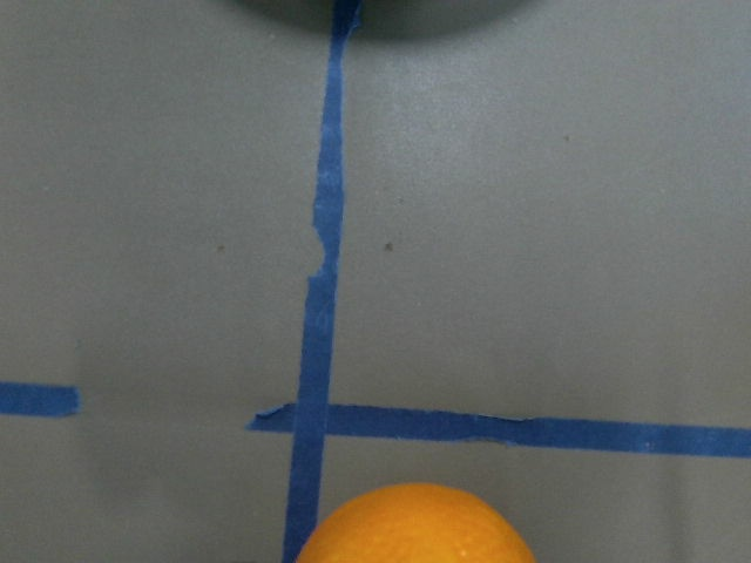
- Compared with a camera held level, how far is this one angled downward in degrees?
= 83
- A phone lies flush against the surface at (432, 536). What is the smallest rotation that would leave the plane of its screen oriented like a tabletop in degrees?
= 54
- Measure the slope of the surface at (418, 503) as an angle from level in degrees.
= 76
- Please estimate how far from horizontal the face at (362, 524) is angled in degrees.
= 71
